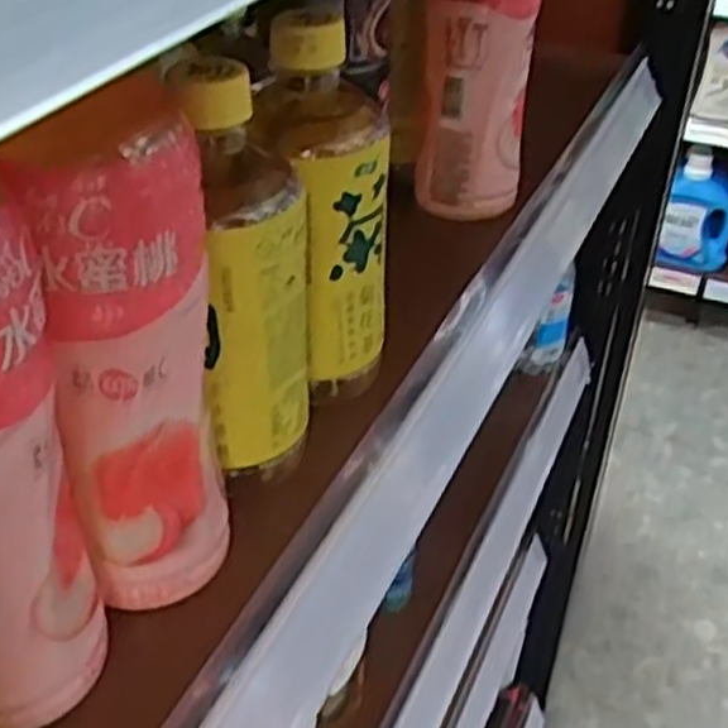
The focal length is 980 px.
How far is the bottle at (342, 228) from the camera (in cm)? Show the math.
Edges: (287, 9), (370, 385)
Real size ≈ 16.9 cm
Size in the image = √((370 - 287)² + (385 - 9)²) = 385 px
Depth = focal length · real size / size in the image = 980 · 16.9 / 385 = 43.0 cm
